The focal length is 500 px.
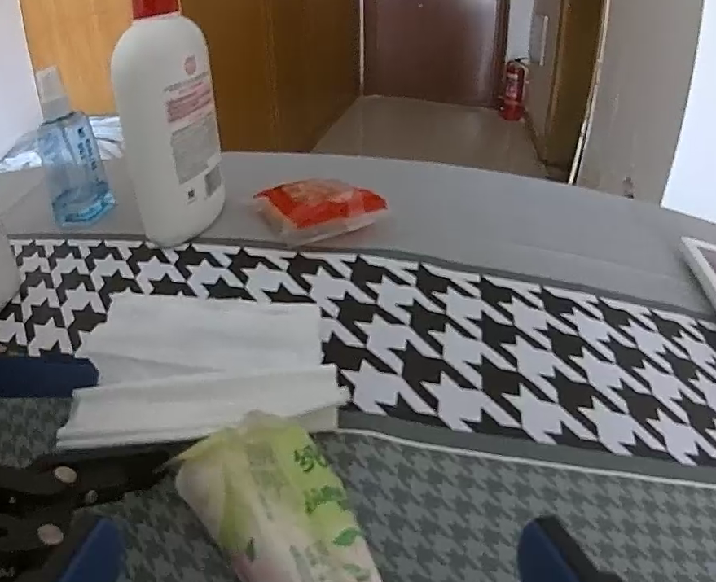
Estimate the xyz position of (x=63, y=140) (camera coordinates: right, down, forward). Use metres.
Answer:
(-0.209, -0.120, 0.310)

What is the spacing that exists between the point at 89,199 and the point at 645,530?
40.1 cm

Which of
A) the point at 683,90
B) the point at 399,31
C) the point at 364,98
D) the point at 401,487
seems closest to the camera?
the point at 401,487

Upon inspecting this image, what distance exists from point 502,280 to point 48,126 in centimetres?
32.6

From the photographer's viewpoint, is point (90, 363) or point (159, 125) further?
point (159, 125)

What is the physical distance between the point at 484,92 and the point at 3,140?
3.141 m

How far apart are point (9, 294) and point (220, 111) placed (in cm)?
137.2

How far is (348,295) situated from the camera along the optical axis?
264 millimetres

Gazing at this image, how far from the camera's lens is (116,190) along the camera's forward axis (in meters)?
0.390

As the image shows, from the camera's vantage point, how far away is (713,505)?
0.157 metres

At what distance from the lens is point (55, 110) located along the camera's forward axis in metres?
0.297

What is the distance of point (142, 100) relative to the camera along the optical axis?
0.252m

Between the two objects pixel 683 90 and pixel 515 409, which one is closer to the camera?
pixel 515 409

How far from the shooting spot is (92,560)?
0.266 feet

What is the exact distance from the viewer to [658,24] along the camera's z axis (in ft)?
3.434

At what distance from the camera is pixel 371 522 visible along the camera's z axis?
157 millimetres

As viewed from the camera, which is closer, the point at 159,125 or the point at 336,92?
the point at 159,125

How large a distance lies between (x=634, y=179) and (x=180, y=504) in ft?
4.846

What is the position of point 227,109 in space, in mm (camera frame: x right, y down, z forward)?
(-412, -613, 1539)

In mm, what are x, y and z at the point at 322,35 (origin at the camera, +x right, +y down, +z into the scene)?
(-160, -1411, 2477)

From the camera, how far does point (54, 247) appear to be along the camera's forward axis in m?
0.318

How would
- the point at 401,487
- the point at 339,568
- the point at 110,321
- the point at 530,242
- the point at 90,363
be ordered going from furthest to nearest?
the point at 530,242
the point at 110,321
the point at 90,363
the point at 401,487
the point at 339,568

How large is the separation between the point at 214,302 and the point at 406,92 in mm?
3645
